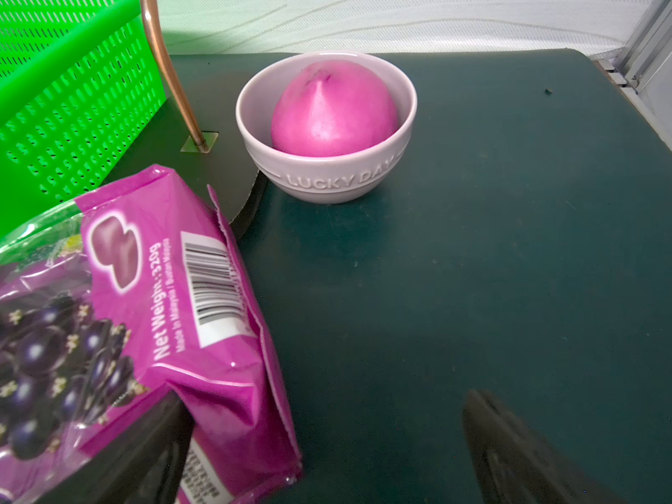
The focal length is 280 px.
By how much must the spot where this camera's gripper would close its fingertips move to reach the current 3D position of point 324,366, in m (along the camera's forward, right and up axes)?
(0.067, -0.001, -0.011)

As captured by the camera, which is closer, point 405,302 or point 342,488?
point 342,488

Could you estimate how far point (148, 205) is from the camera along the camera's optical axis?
0.127 m

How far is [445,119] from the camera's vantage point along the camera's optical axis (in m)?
0.293

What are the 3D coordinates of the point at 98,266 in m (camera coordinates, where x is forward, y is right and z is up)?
(0.119, -0.107, -0.006)

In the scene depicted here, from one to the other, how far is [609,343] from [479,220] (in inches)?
3.89

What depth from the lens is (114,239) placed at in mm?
122

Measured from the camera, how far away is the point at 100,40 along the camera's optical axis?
201 millimetres

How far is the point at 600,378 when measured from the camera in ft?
0.542

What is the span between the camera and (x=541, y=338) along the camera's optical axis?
0.577ft

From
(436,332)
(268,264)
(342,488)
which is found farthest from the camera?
(268,264)

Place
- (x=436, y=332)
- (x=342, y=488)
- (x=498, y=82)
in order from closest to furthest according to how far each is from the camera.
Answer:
(x=342, y=488), (x=436, y=332), (x=498, y=82)

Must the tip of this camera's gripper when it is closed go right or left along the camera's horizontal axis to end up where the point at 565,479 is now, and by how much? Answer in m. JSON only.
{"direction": "right", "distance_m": 0.047}

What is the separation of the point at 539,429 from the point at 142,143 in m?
0.347

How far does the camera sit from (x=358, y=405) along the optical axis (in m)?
0.152

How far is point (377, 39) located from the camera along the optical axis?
14.28 inches

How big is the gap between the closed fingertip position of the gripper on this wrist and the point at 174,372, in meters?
0.048

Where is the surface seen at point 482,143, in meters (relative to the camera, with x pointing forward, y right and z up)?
(0.272, 0.134, 0.095)

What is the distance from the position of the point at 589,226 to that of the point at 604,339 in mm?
85

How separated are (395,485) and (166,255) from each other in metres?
0.141

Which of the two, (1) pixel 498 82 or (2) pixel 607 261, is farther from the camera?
(1) pixel 498 82

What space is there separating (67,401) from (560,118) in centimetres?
41.4

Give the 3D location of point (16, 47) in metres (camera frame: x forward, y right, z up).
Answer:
(0.285, -0.355, 0.212)

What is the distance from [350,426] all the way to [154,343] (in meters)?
0.103

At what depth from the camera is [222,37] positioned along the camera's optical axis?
37.1 centimetres

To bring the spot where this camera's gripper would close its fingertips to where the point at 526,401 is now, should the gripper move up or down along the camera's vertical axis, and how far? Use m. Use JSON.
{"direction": "down", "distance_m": 0.023}

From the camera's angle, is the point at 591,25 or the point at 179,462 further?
the point at 591,25
